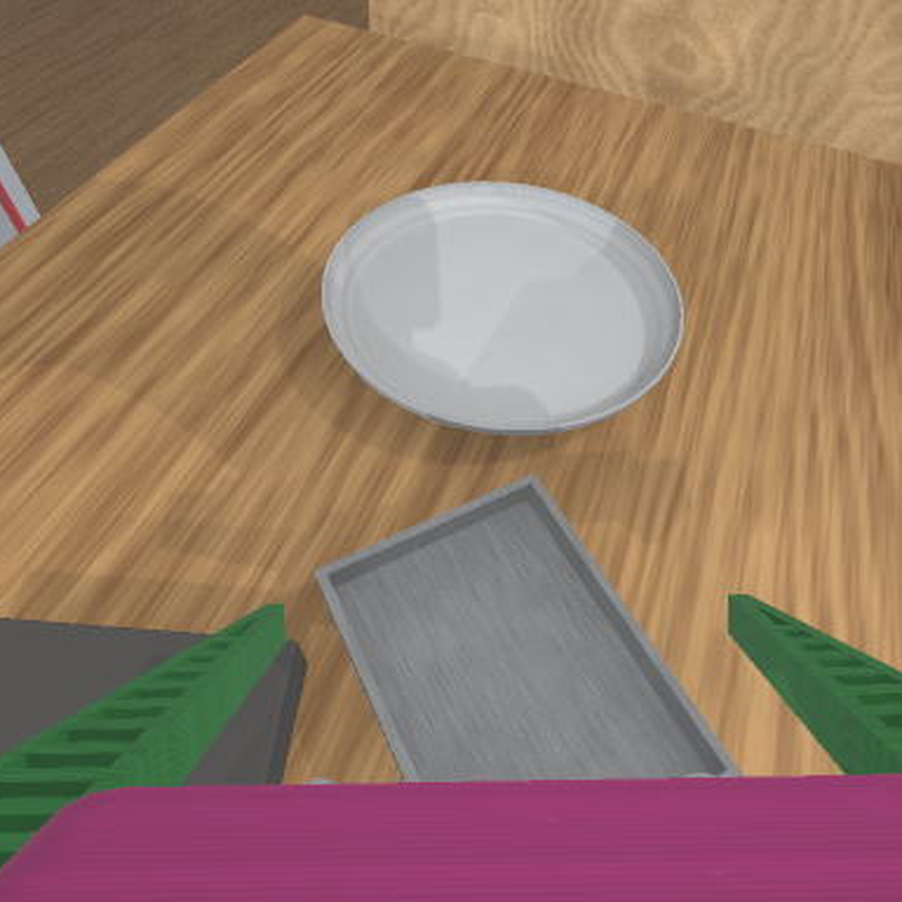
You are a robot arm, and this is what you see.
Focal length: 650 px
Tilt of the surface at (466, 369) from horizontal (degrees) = 0
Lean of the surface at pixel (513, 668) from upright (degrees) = 90
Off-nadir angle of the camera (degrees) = 35
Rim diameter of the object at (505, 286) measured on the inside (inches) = 5.3
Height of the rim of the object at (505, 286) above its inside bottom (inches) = 0.4
